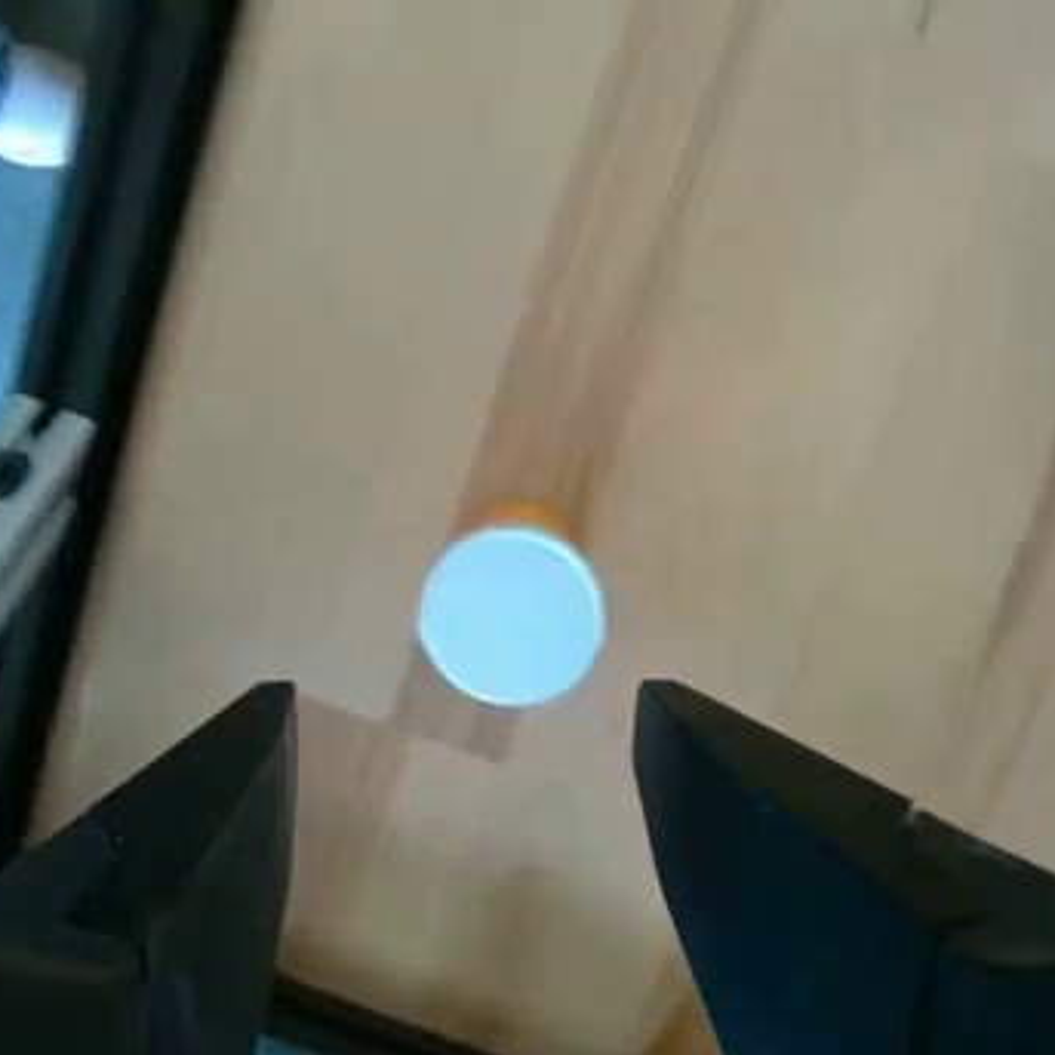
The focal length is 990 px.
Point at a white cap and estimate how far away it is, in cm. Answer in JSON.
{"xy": [509, 613], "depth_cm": 14.4}
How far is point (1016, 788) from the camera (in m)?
0.197
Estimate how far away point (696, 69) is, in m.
0.186
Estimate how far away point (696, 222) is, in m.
0.191
